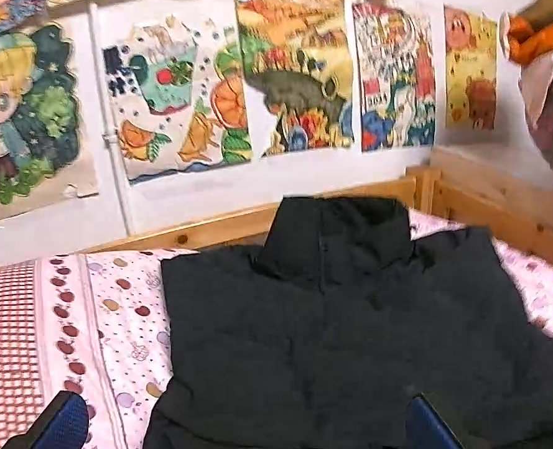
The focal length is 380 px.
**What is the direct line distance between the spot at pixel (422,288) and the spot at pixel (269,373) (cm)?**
About 23.5 centimetres

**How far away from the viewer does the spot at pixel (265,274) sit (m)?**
About 0.522 metres

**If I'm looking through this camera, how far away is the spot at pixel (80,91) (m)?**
About 0.620 metres

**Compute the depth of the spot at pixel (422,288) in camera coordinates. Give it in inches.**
About 18.6 inches

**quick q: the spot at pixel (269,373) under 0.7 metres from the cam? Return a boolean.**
True

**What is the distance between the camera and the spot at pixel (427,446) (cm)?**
About 8.5 centimetres

